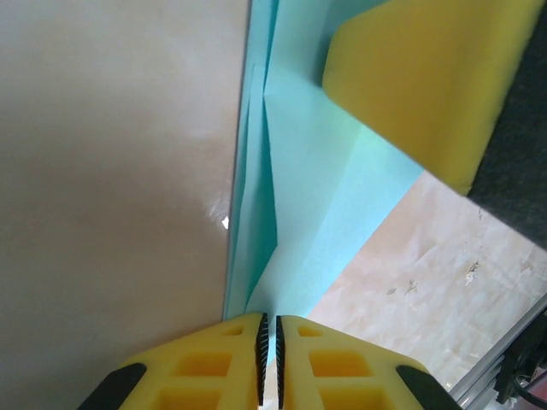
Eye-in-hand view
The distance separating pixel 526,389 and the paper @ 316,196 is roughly 380 mm.
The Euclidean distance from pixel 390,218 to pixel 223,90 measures 76 mm.
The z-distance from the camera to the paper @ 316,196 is 91 mm.
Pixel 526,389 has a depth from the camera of 324 mm.
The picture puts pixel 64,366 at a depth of 65 mm.
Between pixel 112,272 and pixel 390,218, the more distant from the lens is pixel 390,218.
